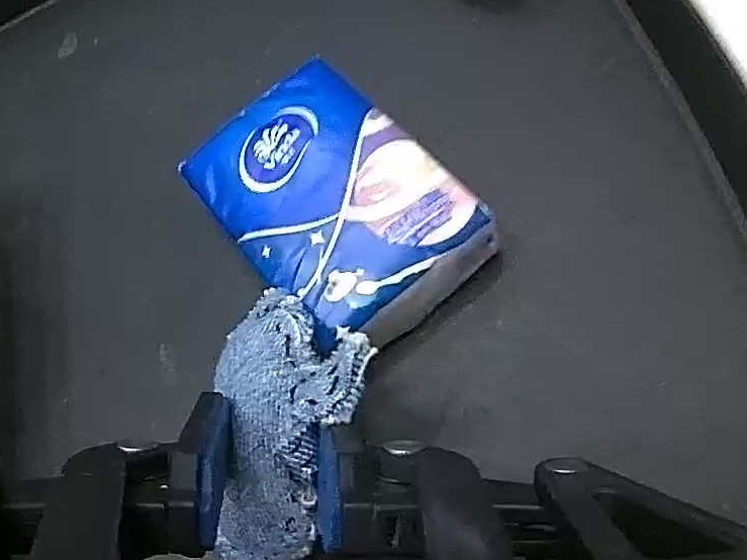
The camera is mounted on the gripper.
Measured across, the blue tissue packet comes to 1.9 inches.
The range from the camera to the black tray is 6.0 inches.
